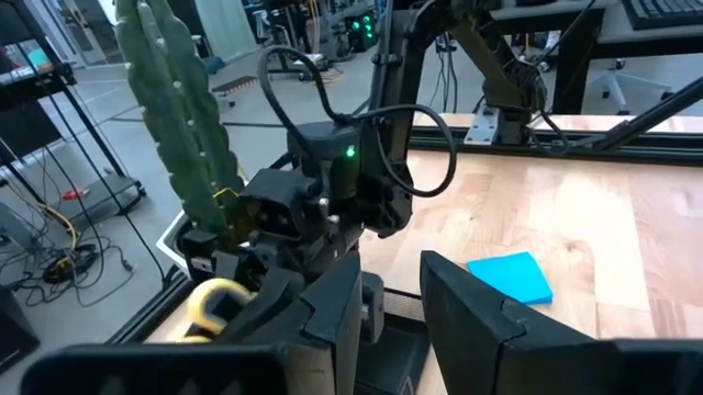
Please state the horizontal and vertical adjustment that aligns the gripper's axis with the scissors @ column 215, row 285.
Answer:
Move 109 mm to the left and 87 mm down.
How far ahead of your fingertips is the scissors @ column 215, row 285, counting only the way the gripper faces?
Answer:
I'd say 120 mm.
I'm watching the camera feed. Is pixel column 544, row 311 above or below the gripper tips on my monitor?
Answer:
Pixel column 544, row 311 appears below the gripper tips in the photo.
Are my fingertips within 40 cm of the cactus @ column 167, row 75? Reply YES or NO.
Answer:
YES
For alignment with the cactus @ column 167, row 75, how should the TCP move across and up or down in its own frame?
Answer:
The in-plane displacement from the gripper axis to the cactus @ column 167, row 75 amounts to 161 mm to the left and 54 mm up.
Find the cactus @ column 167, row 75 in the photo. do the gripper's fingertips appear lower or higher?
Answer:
The gripper's fingertips are lower in the photo.
